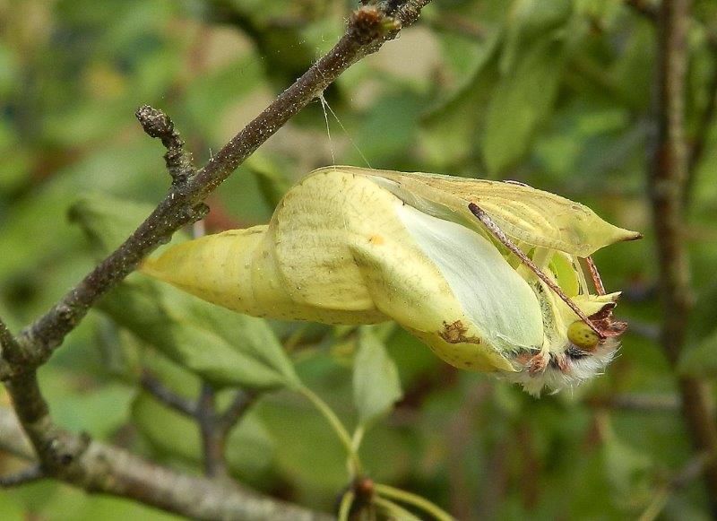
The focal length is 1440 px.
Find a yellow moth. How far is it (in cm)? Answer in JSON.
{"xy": [421, 270], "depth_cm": 7.1}
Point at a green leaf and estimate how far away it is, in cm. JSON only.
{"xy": [183, 315], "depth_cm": 9.2}
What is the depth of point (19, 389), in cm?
8.4
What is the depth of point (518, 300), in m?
0.072
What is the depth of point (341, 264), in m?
0.073
